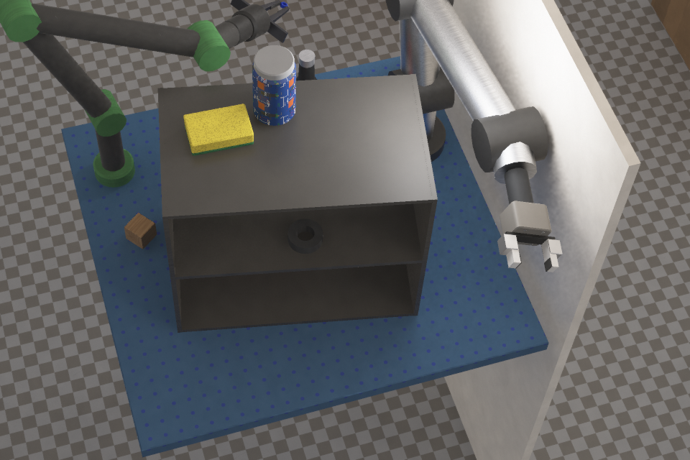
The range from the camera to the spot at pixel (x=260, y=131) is 2.3m.
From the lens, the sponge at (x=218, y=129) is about 2.2m away.
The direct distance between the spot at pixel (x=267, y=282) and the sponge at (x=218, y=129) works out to 0.4m.
